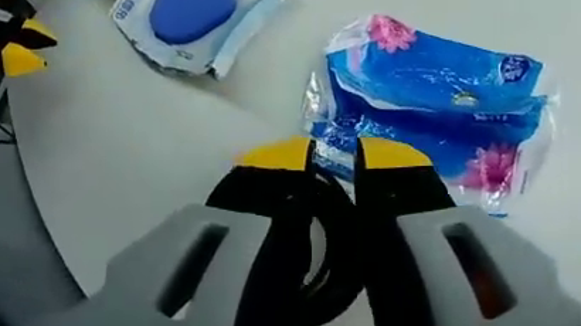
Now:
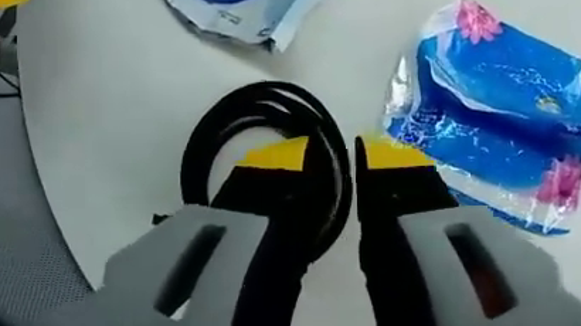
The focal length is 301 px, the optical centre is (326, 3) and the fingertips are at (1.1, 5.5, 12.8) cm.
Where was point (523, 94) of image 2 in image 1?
[433, 91]
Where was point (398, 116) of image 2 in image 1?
[319, 121]
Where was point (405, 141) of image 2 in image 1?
[330, 142]
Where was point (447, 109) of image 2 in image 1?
[364, 112]
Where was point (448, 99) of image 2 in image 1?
[359, 103]
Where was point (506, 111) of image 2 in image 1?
[413, 108]
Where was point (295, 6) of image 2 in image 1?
[230, 40]
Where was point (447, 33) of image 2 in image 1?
[361, 47]
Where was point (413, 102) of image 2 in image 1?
[328, 108]
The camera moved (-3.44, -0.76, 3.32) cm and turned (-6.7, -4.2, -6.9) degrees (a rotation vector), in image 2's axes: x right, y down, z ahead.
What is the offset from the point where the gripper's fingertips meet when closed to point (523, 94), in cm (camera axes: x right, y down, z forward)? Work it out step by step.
In image 1: (433, 91)
Lens distortion: too large to triangulate
Depth by eye ~ 13.7 cm
Right of the camera ~ 11.0 cm
Down from the camera ~ 5.1 cm
Offset = (right, down, depth) - fingertips = (11.0, 5.1, 13.7) - (1.1, 5.5, 12.8) = (9.9, -0.4, 0.9) cm
If I closed now, would that point be between the fingertips? no
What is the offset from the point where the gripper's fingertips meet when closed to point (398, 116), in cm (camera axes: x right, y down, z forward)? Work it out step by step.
In image 1: (319, 121)
Lens distortion: too large to triangulate
Depth by eye ~ 13.9 cm
Right of the camera ~ 3.6 cm
Down from the camera ~ 5.6 cm
Offset = (right, down, depth) - fingertips = (3.6, 5.6, 13.9) - (1.1, 5.5, 12.8) = (2.5, 0.1, 1.1) cm
If I closed now, would that point be between the fingertips? maybe
